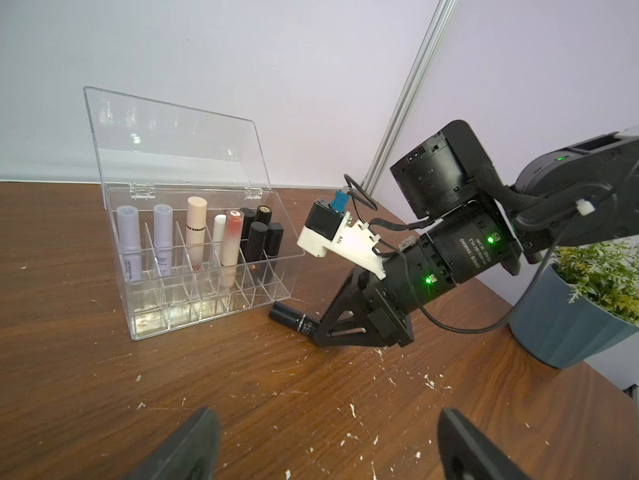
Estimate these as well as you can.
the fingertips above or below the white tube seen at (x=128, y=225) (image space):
Below.
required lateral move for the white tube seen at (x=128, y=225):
Left.
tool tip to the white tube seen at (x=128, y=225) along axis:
0.183 metres.
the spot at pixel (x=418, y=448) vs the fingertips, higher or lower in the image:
Lower.
